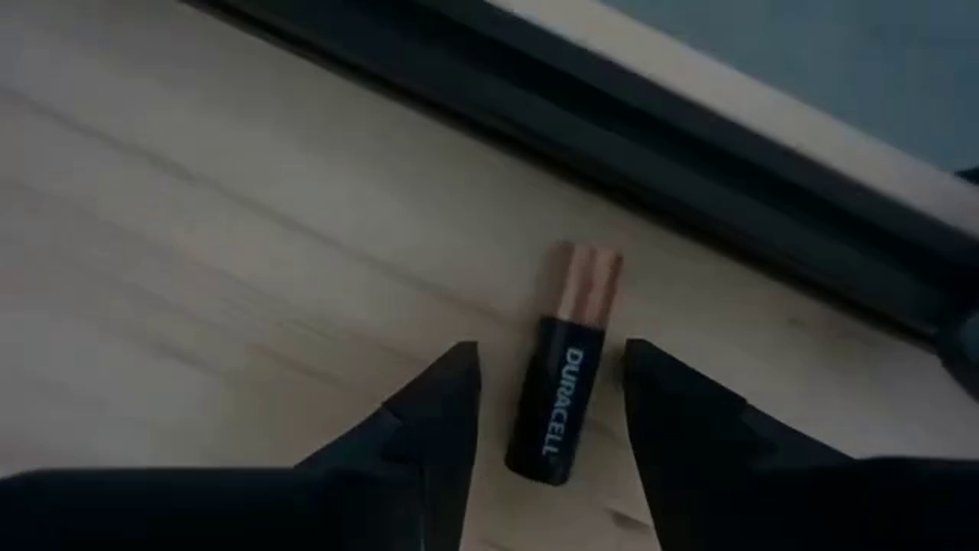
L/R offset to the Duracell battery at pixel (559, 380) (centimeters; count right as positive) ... 0.3
